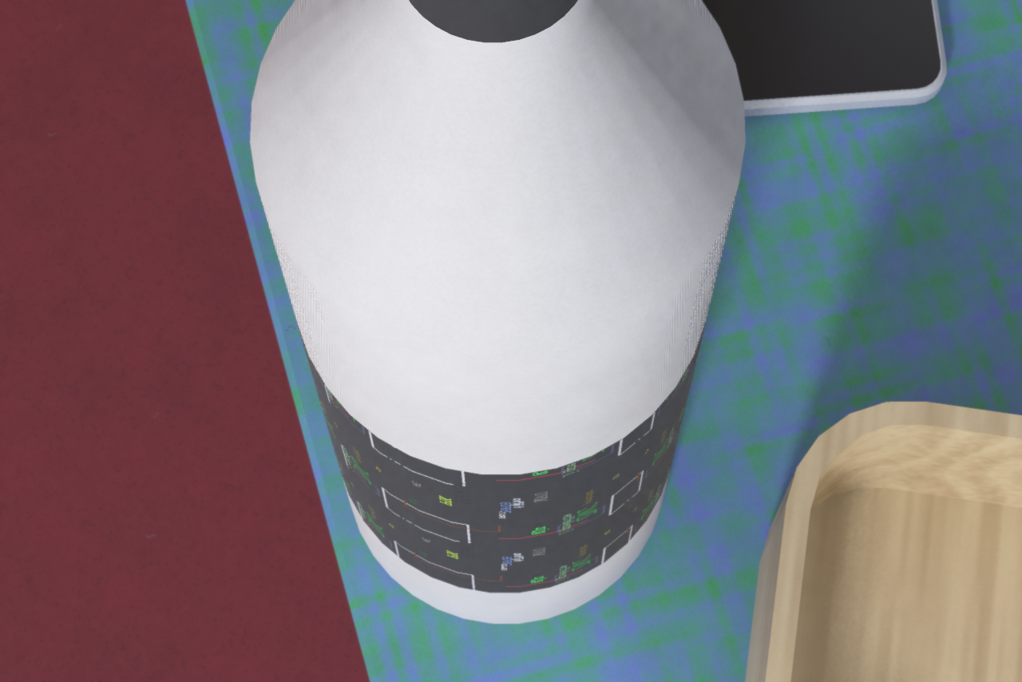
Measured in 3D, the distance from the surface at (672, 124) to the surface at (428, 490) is 137 mm.
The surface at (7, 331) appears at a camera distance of 1565 mm.
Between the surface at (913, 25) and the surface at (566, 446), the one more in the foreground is the surface at (566, 446).
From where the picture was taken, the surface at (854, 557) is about 608 mm away.
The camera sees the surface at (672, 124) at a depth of 372 mm.
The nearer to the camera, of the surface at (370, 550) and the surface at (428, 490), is the surface at (428, 490).
